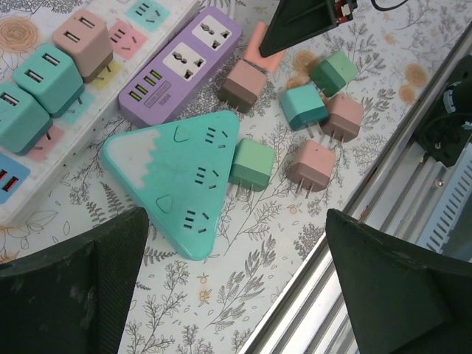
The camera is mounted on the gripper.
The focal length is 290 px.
If an editor dragged the two together until they overlapped, respecting occlusion by depth, which of the metal rail near (383,214) or the pink plug near (85,40) would stay fully visible? the pink plug
If a finger tracing straight across the picture must touch the teal triangular socket near (181,181) before the metal rail near (383,214), does it start from the right or left? left
In a nearest-first ordering of the pink plug near (85,40) and the metal rail near (383,214) by distance from the camera, would placing the metal rail near (383,214) first be correct or wrong? wrong
If each object's y is its pixel distance from the top edge of the image, which is nearer zero, the pink plug near (85,40) or the teal triangular socket near (181,181)? the pink plug
Looking from the camera, on which side of the metal rail near (383,214) would you fail to find the green plug near (252,164), right or left? right
